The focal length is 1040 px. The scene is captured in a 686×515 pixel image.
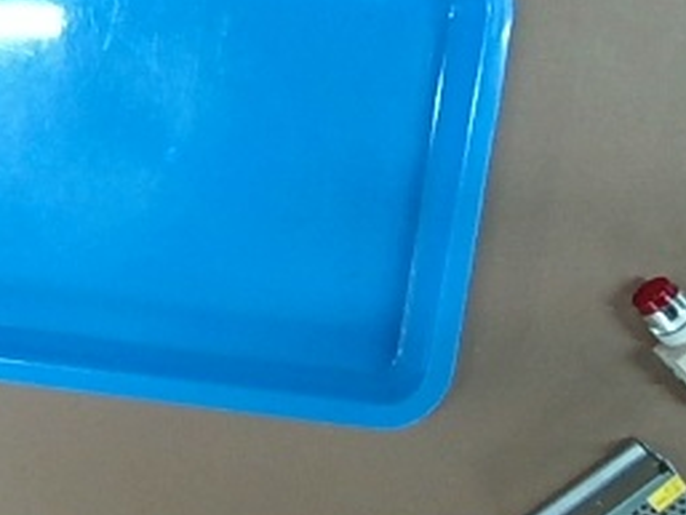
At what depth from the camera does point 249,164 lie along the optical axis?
0.574 metres

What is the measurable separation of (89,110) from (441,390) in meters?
0.246

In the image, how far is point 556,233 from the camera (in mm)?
613

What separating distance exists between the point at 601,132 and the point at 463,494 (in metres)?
0.223

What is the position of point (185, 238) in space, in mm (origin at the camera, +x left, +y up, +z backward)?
(89, 11, -575)

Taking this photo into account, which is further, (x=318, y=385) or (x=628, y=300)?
(x=628, y=300)

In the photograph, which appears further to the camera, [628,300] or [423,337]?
[628,300]

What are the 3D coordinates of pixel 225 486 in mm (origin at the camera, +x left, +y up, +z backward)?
(69, -133, -604)

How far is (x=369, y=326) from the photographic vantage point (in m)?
0.601

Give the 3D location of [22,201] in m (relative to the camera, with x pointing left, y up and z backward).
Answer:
(0.177, 0.031, -0.555)

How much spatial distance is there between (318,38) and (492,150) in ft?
0.382

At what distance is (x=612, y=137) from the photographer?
609mm

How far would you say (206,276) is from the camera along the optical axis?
58.0 centimetres

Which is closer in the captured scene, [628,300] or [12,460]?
[12,460]

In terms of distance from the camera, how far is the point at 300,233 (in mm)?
585

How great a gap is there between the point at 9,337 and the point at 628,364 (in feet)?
1.166

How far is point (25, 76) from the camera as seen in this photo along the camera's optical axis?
21.44 inches

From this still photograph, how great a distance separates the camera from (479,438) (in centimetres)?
62.6

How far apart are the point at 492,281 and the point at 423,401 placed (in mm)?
82

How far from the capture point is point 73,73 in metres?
0.549

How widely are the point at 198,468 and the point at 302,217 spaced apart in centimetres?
15.8
